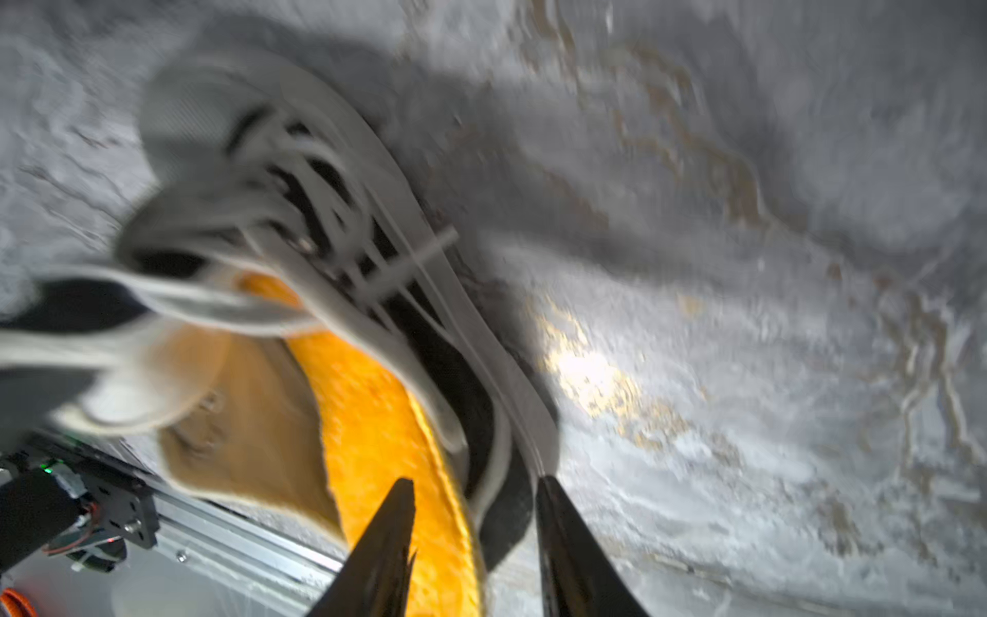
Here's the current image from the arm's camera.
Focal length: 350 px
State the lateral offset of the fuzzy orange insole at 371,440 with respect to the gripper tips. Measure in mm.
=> left by 41 millimetres
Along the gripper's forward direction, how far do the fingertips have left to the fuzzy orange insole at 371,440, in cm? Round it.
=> 3 centimetres
